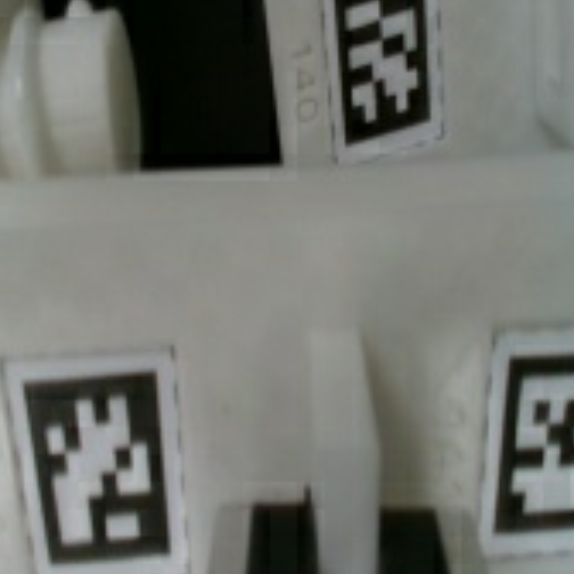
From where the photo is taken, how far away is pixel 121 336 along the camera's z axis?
2.94 inches

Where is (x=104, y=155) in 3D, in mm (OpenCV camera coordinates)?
(-33, -13, 98)

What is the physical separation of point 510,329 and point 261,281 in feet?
0.11

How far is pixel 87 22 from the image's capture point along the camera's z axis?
9.9cm

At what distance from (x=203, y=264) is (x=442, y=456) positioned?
1.50 inches

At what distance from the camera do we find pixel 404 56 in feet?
0.39

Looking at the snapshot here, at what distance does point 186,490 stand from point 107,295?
2.0cm

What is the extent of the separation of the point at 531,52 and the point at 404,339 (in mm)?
66

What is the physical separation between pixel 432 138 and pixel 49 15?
9.1 cm

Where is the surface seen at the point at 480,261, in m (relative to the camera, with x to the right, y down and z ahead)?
(0.026, -0.002, 0.072)

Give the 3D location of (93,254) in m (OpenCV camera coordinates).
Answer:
(-0.025, -0.002, 0.072)

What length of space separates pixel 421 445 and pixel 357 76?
0.187ft

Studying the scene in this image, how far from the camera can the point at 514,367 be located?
0.08m

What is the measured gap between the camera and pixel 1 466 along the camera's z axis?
0.08 metres

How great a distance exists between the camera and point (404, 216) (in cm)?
7.1

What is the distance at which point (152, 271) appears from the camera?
7.2 centimetres

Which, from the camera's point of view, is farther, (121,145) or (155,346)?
(121,145)

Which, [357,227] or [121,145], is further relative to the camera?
[121,145]

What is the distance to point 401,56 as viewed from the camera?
118 mm

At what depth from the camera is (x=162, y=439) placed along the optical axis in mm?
78

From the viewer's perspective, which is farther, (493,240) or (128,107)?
(128,107)
